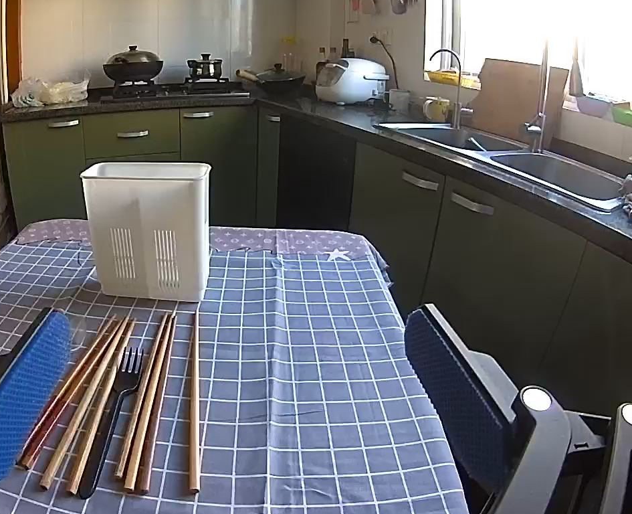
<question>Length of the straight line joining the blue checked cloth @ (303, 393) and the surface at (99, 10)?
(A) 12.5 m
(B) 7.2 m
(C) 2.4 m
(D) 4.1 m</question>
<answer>(C)</answer>
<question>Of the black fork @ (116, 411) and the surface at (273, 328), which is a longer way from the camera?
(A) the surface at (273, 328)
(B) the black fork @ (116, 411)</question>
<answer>(A)</answer>
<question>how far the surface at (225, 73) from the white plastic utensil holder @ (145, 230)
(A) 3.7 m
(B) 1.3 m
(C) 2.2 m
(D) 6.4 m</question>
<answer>(C)</answer>
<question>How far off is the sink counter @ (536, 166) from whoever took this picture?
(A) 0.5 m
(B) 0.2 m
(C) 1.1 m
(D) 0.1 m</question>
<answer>(C)</answer>
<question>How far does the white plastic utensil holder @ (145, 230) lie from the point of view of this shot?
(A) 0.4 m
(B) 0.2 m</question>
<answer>(A)</answer>
